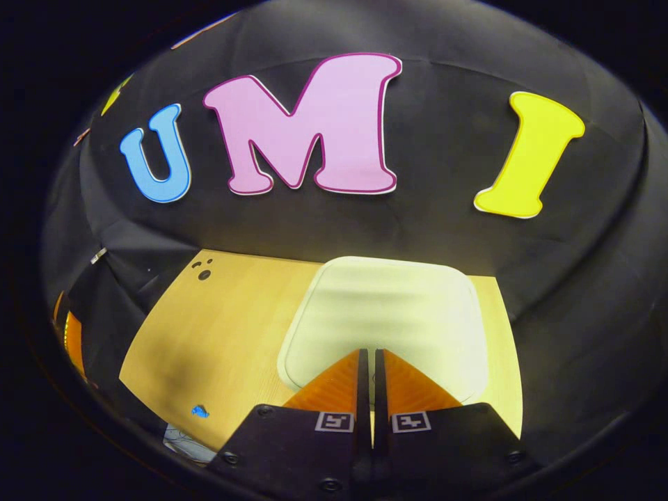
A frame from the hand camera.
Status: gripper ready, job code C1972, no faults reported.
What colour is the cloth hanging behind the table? Black
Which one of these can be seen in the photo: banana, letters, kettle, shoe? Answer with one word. Letters
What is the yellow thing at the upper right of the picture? A letter I
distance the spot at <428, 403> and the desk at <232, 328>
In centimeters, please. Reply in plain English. About 57.0 centimetres apart.
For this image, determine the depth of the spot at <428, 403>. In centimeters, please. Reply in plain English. That's 7.1 centimetres.
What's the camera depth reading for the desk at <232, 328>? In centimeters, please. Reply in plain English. That's 51.9 centimetres.
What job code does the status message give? The job code is C1972.
